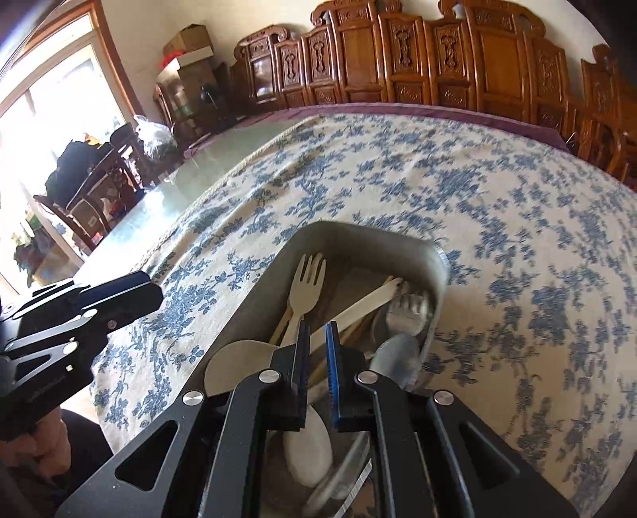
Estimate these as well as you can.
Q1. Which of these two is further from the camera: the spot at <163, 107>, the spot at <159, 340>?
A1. the spot at <163, 107>

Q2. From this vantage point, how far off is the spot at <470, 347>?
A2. 6.0in

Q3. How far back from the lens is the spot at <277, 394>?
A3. 3.0in

